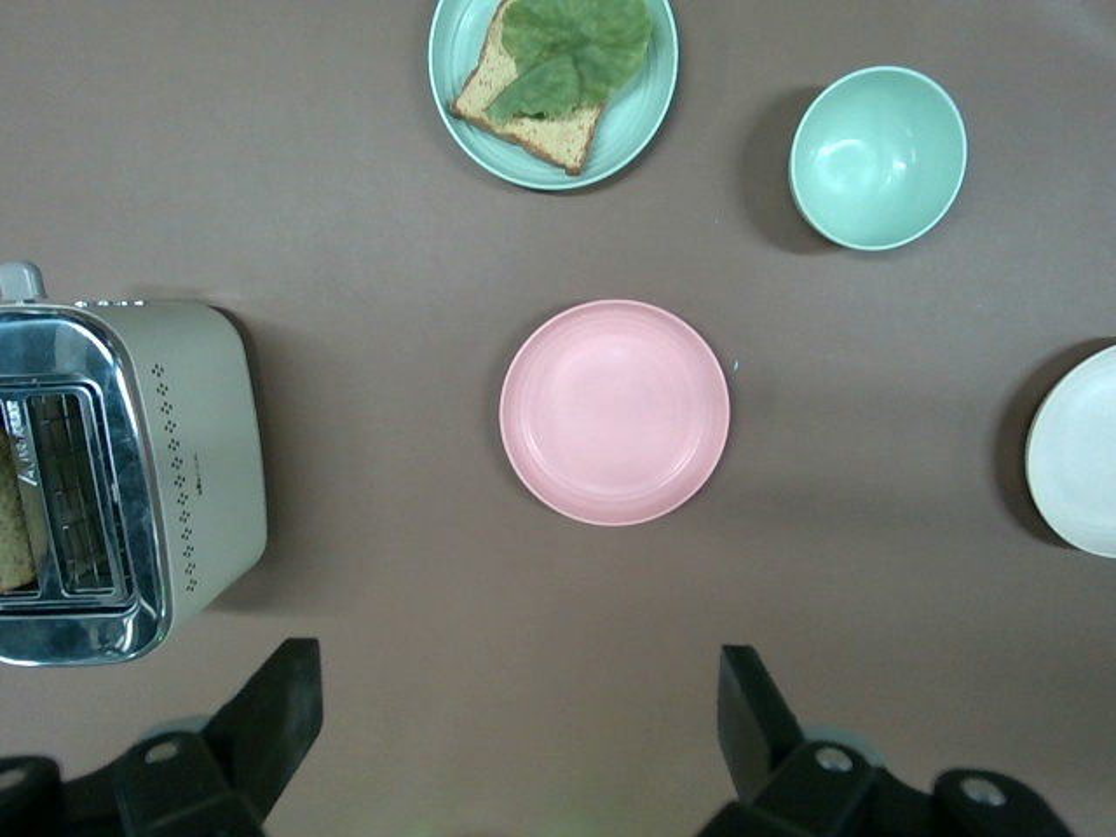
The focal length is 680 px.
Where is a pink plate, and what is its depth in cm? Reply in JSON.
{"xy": [614, 401], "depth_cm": 60.2}
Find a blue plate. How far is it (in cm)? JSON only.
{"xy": [637, 108], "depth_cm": 54.9}
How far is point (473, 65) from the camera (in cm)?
54.5
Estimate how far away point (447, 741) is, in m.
0.67
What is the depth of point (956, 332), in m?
0.59
